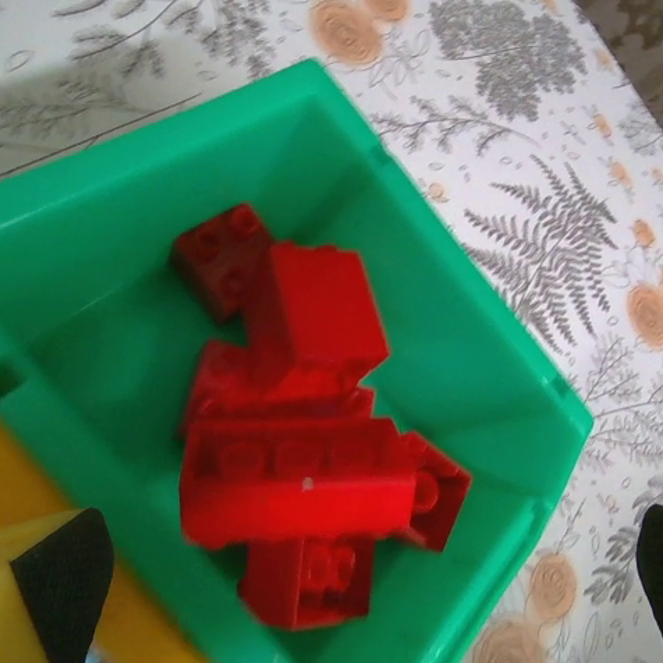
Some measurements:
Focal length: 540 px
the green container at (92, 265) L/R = left
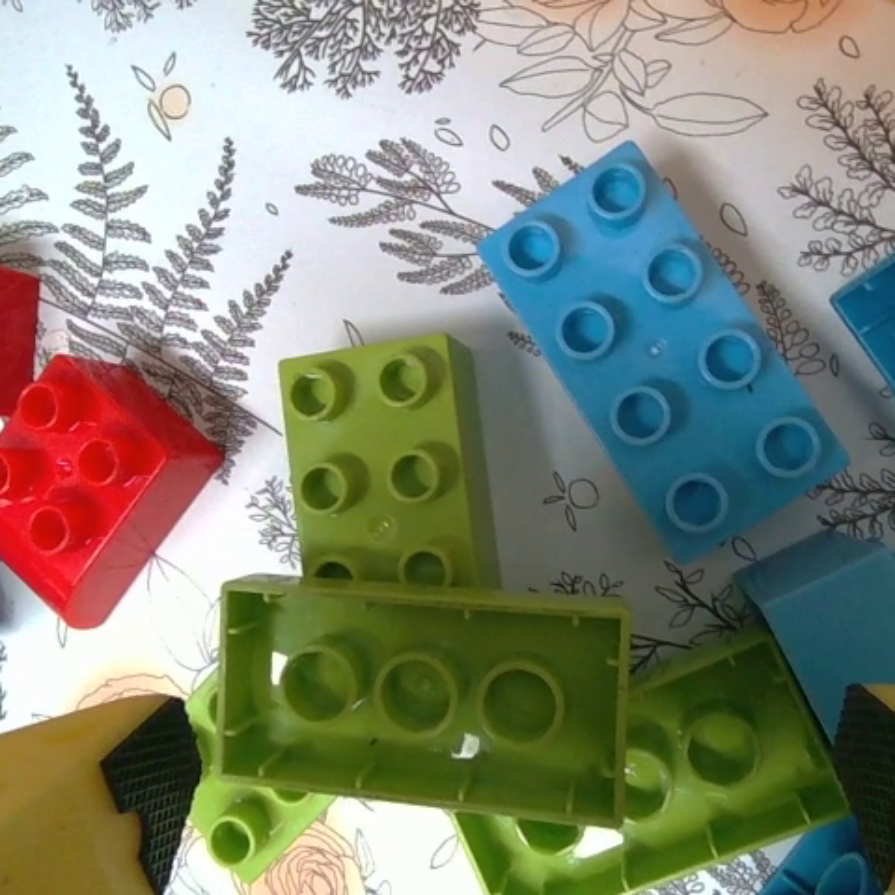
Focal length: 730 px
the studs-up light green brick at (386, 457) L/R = left
